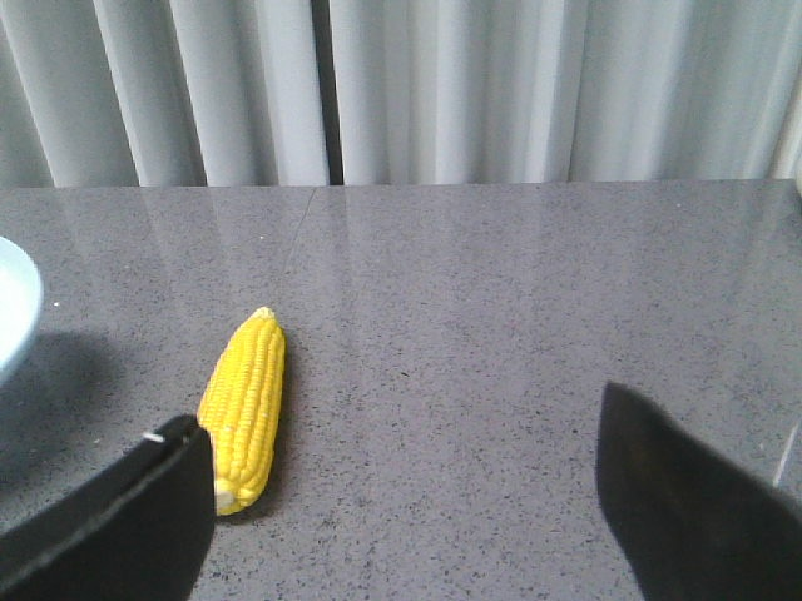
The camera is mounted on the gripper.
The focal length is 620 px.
Am I closer to the plate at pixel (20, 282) or to the corn? Answer: The corn is nearer.
